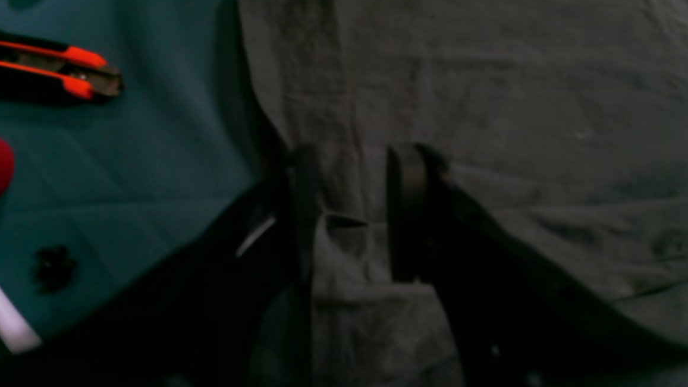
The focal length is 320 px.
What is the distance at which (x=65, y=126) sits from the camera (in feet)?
0.731

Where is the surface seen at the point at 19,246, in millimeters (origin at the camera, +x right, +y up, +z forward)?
(-199, -33, 207)

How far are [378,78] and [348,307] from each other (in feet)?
0.506

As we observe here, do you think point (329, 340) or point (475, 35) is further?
point (475, 35)

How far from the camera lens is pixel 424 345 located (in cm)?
18.9

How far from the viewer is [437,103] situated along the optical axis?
22.1 cm

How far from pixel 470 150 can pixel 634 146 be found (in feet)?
0.387

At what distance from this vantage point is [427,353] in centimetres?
18.8

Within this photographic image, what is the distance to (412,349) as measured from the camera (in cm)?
18.9

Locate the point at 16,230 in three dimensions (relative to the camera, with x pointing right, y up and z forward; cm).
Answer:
(-20.3, -2.3, 20.9)

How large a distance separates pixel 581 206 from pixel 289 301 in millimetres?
198

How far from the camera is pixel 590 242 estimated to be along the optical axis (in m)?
0.200

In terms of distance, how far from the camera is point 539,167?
21.0cm

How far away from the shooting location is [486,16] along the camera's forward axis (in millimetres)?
236

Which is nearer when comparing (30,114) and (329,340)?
(329,340)

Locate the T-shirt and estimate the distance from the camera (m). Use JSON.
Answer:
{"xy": [541, 97], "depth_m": 0.221}

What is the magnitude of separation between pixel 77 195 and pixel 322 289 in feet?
0.548
